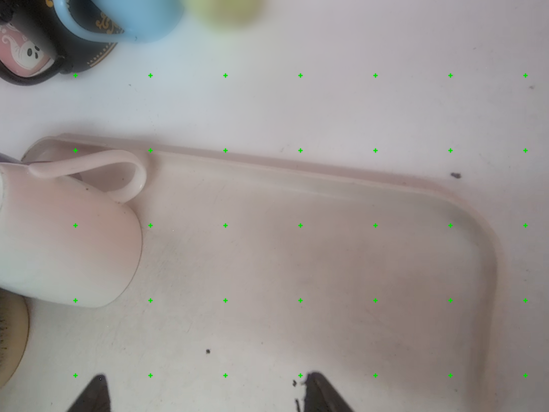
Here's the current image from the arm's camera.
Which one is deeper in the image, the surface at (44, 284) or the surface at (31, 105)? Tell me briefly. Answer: The surface at (31, 105), by depth.
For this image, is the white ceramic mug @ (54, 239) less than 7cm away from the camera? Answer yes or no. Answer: No
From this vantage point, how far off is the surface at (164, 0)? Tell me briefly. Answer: 27.8cm.
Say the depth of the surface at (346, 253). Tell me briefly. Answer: The camera is 20.4cm from the surface at (346, 253).
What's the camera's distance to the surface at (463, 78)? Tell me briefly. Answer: 22.1cm from the camera.
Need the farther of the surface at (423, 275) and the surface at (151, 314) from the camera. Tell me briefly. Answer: My answer is the surface at (151, 314).
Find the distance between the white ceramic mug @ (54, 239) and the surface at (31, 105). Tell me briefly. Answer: My estimate is 26.2cm.
